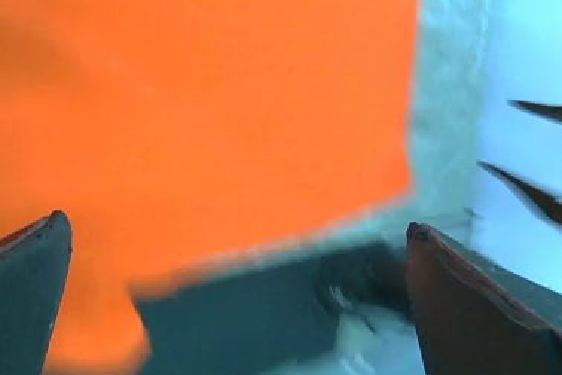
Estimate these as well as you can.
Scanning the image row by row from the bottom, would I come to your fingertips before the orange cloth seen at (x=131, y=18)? yes
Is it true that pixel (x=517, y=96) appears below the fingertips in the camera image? no
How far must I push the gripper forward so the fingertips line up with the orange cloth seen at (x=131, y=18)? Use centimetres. 21.5 centimetres
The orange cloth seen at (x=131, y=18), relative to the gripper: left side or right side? left
